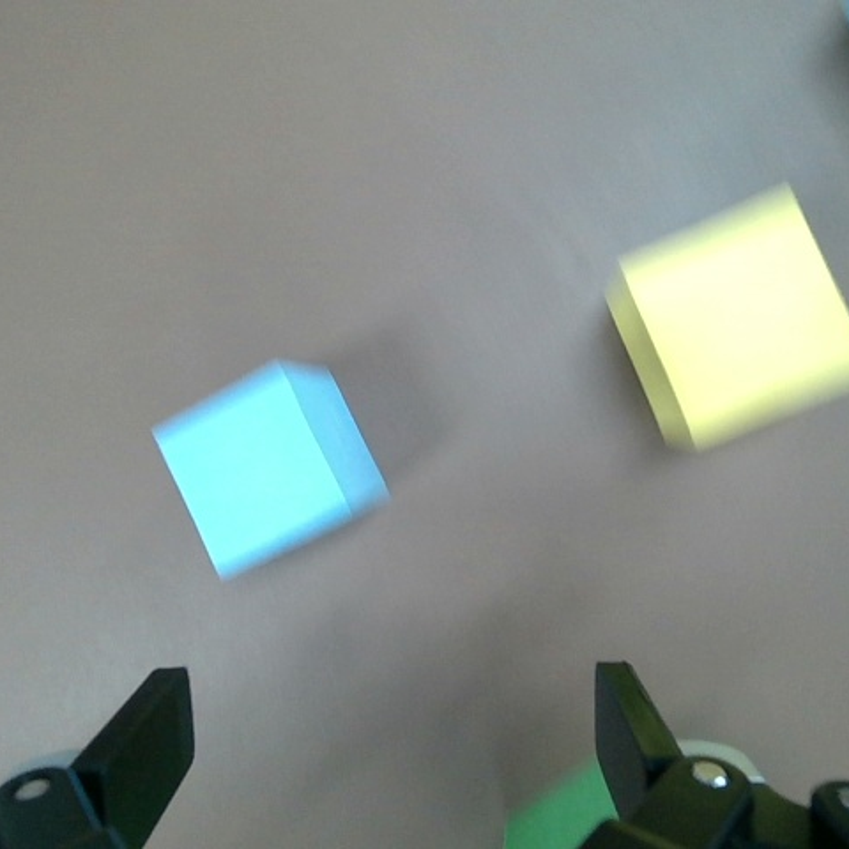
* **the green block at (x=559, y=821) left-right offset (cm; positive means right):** 6
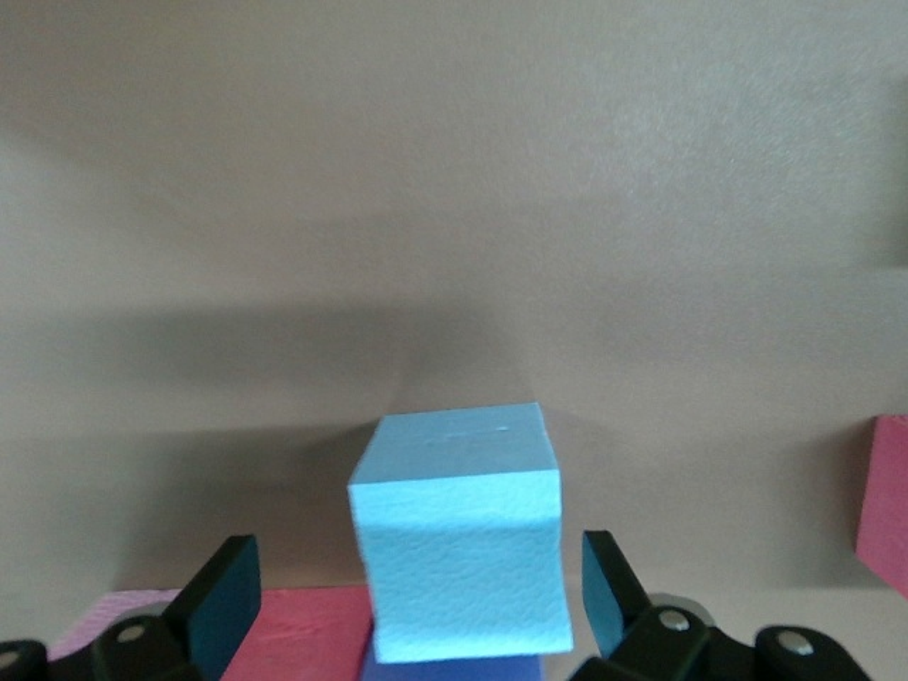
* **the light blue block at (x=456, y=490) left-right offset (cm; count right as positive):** 1
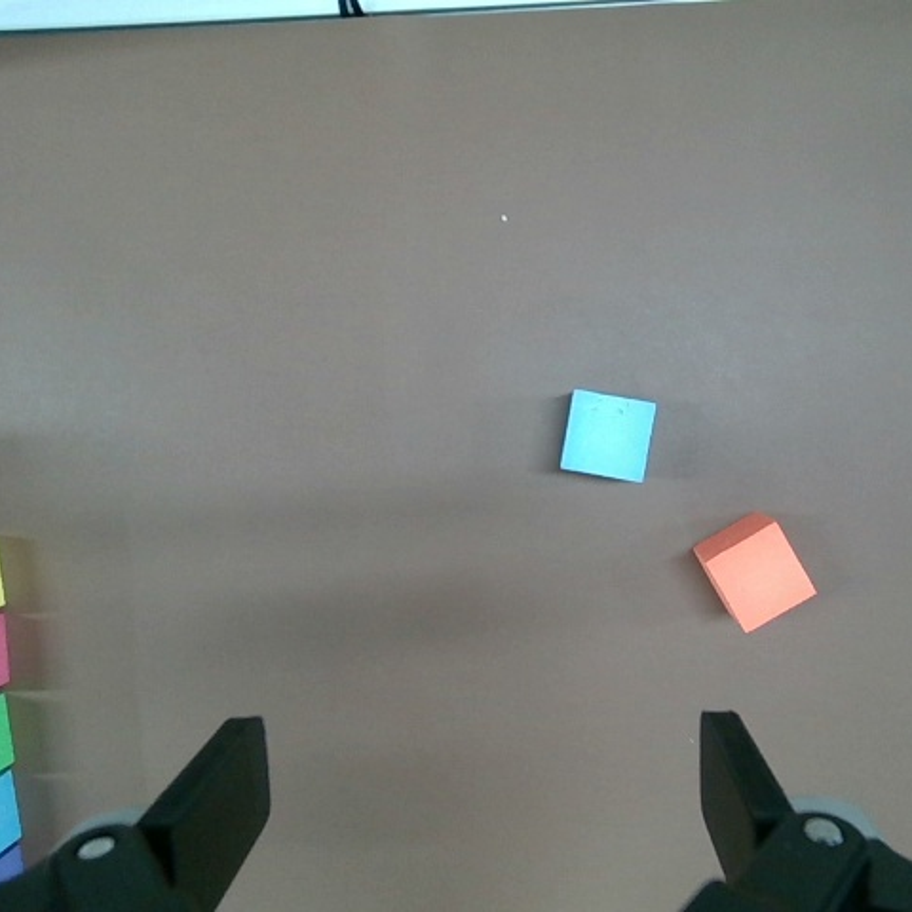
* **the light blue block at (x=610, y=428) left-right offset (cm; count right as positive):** 7
